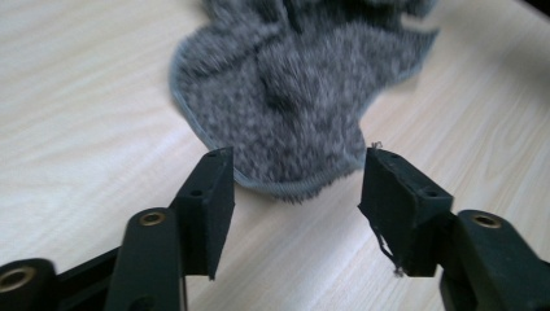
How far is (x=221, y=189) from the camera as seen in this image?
8.4 cm

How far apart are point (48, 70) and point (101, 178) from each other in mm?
84

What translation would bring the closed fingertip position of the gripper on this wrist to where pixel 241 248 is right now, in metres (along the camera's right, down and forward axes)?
(-0.027, 0.042, 0.037)

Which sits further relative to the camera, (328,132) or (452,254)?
(328,132)

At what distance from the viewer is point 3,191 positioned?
5.39 inches

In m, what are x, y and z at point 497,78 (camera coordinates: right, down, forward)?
(0.229, -0.080, 0.287)

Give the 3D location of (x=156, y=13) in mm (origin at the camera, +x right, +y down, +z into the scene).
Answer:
(-93, -112, 219)

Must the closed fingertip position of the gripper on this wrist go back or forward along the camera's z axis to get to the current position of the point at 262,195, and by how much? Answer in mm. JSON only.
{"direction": "forward", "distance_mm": 54}

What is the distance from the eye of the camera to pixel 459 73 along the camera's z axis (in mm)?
276

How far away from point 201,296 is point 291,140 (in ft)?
0.336

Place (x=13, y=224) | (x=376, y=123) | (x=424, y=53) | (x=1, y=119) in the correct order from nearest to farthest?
(x=13, y=224)
(x=1, y=119)
(x=376, y=123)
(x=424, y=53)

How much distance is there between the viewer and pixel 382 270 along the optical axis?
6.38 inches

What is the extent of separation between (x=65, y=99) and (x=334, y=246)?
0.181 m

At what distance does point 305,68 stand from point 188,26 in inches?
3.85

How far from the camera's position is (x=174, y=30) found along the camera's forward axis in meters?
0.215

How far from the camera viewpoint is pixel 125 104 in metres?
0.175

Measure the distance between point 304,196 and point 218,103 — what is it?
85 millimetres

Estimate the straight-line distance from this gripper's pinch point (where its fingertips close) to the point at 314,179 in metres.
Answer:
0.063

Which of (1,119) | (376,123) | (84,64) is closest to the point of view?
(1,119)

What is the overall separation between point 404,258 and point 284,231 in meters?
0.088

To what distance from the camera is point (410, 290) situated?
0.525ft

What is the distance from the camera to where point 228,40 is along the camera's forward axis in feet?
0.689

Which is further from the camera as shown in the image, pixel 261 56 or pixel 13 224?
pixel 261 56

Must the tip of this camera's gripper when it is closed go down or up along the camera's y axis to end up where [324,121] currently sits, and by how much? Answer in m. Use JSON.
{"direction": "up", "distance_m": 0.031}

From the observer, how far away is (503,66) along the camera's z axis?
30.1cm

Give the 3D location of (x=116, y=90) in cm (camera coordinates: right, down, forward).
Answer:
(-10.1, -4.2, 17.8)

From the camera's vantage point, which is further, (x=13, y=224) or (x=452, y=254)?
(x=13, y=224)
